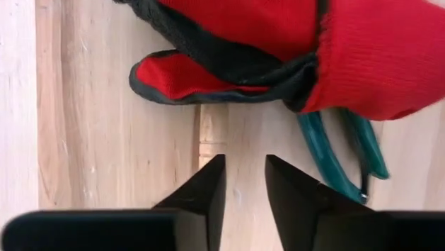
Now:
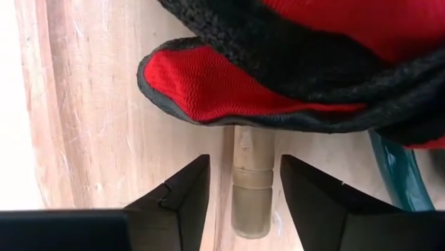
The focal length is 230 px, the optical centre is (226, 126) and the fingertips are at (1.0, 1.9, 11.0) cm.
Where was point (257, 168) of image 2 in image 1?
[215, 140]
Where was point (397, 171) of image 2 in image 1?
[319, 146]
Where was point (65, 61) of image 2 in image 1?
[72, 68]
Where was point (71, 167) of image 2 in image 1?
[70, 153]
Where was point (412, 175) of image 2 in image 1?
[327, 147]
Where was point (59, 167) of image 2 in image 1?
[59, 153]
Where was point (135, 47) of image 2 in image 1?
[127, 58]
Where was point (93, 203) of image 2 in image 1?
[86, 184]
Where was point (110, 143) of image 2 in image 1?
[103, 132]
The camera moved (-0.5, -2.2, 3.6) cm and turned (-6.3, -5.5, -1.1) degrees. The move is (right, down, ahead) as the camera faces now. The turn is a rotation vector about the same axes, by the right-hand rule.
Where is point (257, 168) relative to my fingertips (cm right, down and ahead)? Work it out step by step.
Same point in image 1: (215, 140)
Lens distortion: small
Without the rotation = (215, 140) rotated by (6.3, 5.5, 1.1) degrees = (237, 115)
Shift in y = 115 - 168 = -53 px
Pixels from centre = 115 - 126 = -11 px
Depth = (focal length * move down - pixels from centre * move ahead) / shift = (230 * (-2.2) - (-11) * 3.6) / (-53) = (-506 - (-39.6)) / (-53) = -466.4 / (-53) = 8.8 cm
Right of the camera = (x - centre x) * depth / focal length = (257 - 226) * 8.8 / 230 = 1.2 cm
Down from the camera = (y - centre y) * depth / focal length = (168 - 126) * 8.8 / 230 = 1.6 cm
From the fingertips = (right, down, depth) - fingertips = (1.2, 1.6, 8.8) - (1.0, 1.9, 11.0) = (0.2, -0.3, -2.2) cm
If I closed now, would that point be between the fingertips? maybe
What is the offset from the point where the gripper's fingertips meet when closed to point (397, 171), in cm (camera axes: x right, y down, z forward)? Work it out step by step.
Same point in image 1: (319, 146)
Lens distortion: small
Without the rotation = (319, 146) rotated by (6.3, 5.5, 1.1) degrees = (345, 123)
Shift in x = 345 - 397 = -52 px
Pixels from centre = 345 - 226 = 119 px
Depth = (focal length * move right - pixels from centre * move ahead) / shift = (230 * (-0.5) - 119 * 3.6) / (-52) = (-115 - 428.4) / (-52) = -543.4 / (-52) = 10.4 cm
Right of the camera ~ 7.9 cm
Down from the camera ~ 2.1 cm
From the fingertips = (right, down, depth) - fingertips = (7.9, 2.1, 10.4) - (1.0, 1.9, 11.0) = (6.9, 0.2, -0.6) cm
If I closed now, would that point be between the fingertips? no
